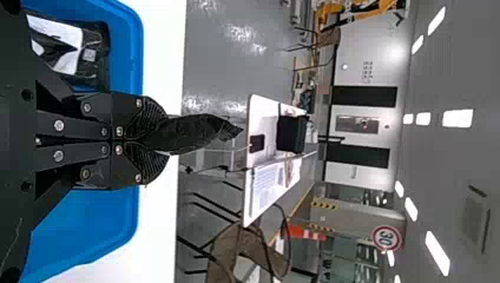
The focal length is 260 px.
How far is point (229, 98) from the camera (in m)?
2.495
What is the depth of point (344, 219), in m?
7.290
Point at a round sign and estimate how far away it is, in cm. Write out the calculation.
Location: (386, 235)
Opposite edges: (373, 238), (401, 238)
Apparent span = 401 - 373 = 28 px
Real span ≈ 46.9 cm
Distance from the camera = focal length × real span / apparent span = 260 × 46.9 / 28 = 435.5 cm
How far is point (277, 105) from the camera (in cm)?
147.8
